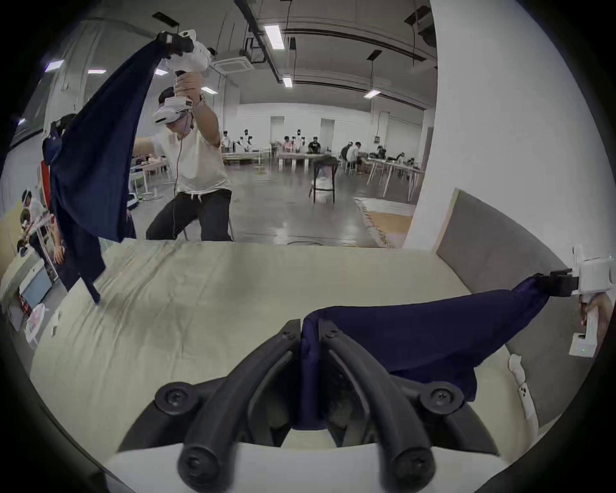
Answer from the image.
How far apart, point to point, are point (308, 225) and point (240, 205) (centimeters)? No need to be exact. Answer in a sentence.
Between point (308, 225) and point (240, 205), the distance is 123 centimeters.
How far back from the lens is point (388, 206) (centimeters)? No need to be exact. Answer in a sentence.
The distance between the lens and point (388, 206) is 308 centimeters.
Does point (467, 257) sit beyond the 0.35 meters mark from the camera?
yes
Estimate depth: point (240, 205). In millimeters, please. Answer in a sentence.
From the viewpoint of this photo, point (240, 205) is 2738 millimeters away.
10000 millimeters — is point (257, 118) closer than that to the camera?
yes
